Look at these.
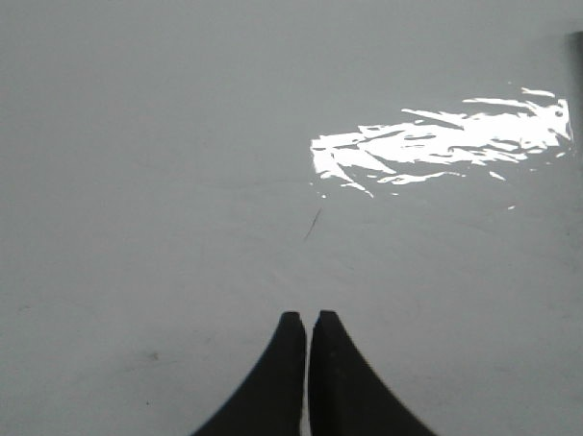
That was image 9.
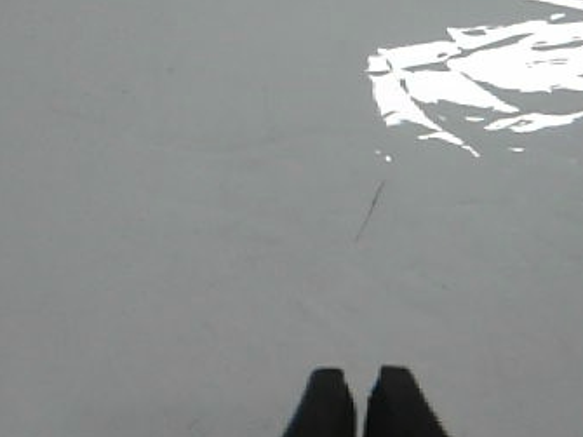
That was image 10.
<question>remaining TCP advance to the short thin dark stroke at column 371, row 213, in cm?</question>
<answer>10.1 centimetres.</answer>
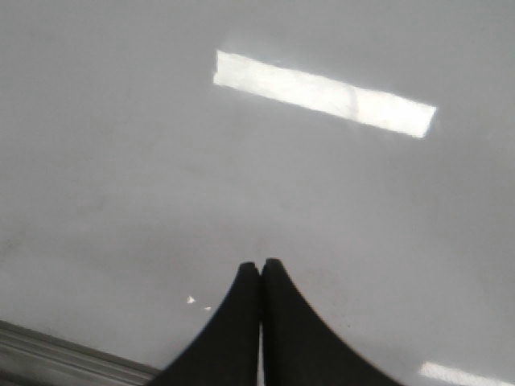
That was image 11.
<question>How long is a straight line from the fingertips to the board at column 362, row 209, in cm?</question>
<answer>9.5 centimetres.</answer>
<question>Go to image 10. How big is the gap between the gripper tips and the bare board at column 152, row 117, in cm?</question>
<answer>13.4 centimetres.</answer>
